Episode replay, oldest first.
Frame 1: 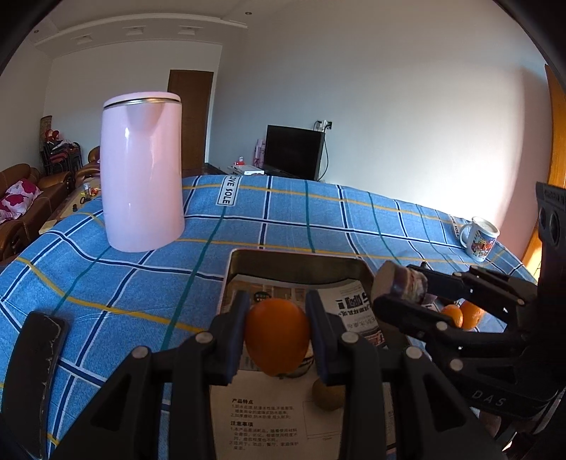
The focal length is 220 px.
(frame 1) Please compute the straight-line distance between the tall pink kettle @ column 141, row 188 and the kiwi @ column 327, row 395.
11.6 inches
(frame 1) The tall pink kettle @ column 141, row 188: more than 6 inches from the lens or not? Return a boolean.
True
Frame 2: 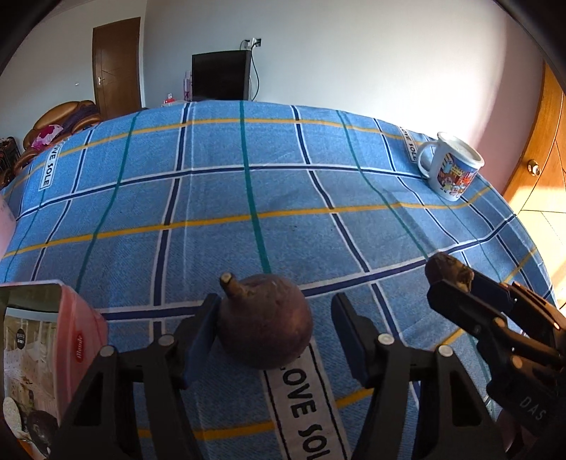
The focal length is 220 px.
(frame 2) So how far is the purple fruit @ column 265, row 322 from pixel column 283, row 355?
0.8 inches
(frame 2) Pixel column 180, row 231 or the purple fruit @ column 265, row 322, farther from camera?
Pixel column 180, row 231
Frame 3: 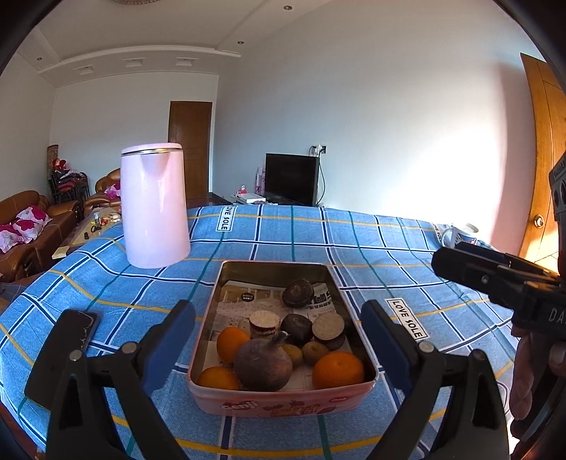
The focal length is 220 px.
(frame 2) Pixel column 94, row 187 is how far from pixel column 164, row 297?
7.5 inches
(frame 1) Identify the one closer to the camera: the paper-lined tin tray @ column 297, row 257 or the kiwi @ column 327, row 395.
The kiwi
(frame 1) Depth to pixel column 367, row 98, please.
48.2 inches
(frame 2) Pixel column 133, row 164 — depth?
8.1 inches
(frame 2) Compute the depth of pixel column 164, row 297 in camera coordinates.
5.0 inches
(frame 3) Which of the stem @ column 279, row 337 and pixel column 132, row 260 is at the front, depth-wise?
The stem @ column 279, row 337
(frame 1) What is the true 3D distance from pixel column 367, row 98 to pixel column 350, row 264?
61.9 inches
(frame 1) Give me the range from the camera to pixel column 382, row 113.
46.0 inches
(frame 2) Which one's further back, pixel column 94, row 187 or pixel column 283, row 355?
Pixel column 94, row 187
